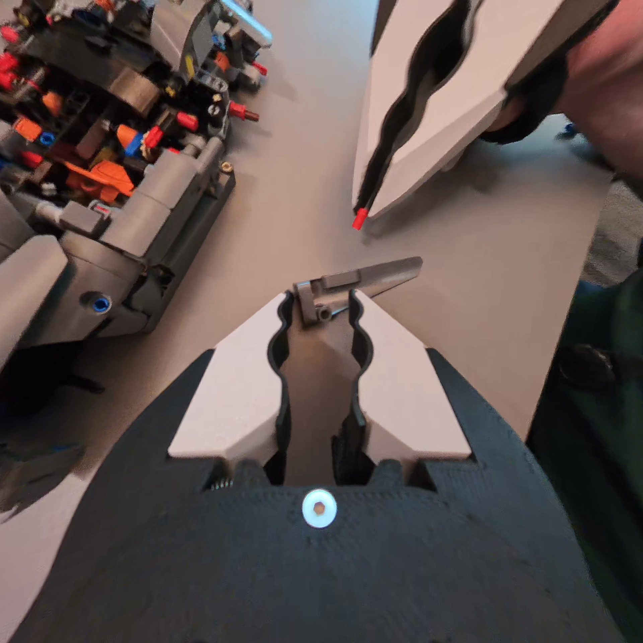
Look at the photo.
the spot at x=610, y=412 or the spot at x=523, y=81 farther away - the spot at x=610, y=412
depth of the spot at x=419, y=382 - 8.0 centimeters
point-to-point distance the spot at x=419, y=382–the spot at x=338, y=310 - 8.0 centimeters
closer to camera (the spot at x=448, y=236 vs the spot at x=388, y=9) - the spot at x=388, y=9
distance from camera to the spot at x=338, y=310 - 15.4 centimeters
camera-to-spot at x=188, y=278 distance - 14.7 centimeters
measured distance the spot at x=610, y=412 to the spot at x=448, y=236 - 14.6 centimeters
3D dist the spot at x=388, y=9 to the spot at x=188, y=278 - 15.5 centimeters
